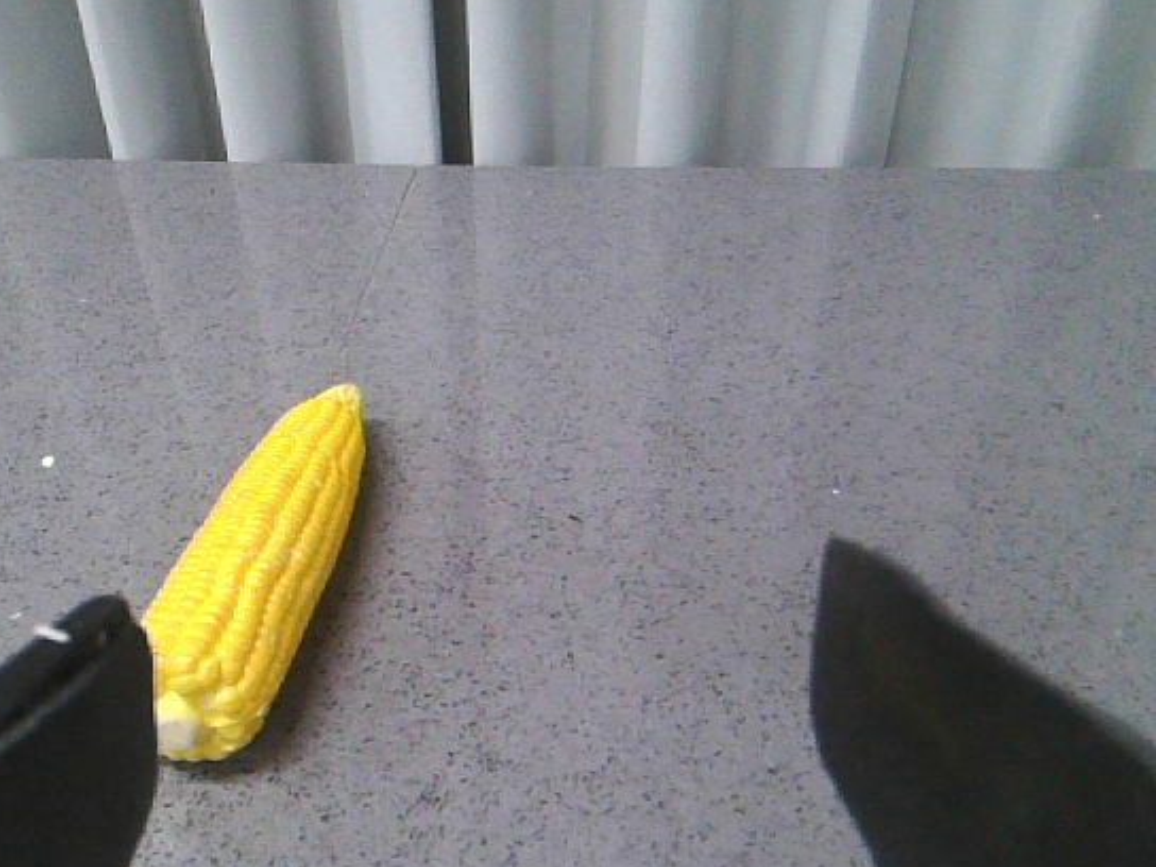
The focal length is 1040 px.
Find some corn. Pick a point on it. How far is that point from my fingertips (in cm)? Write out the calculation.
Where the fingertips would meet: at (496, 664), depth ~ 11.7 cm
Corn: at (264, 572), depth ~ 33.4 cm
Ahead = object depth - fingertip depth = 33.4 - 11.7 = 21.7 cm
Right of the fingertips ~ -6.8 cm
Down from the fingertips ~ 3.0 cm
Straight-line distance = sqrt(ahead**2 + right**2 + down**2) = sqrt(21.7**2 + (-6.8)**2 + 3.0**2) = 22.9 cm
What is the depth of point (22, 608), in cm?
38.7
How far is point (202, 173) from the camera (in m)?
0.729
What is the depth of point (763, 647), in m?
0.362
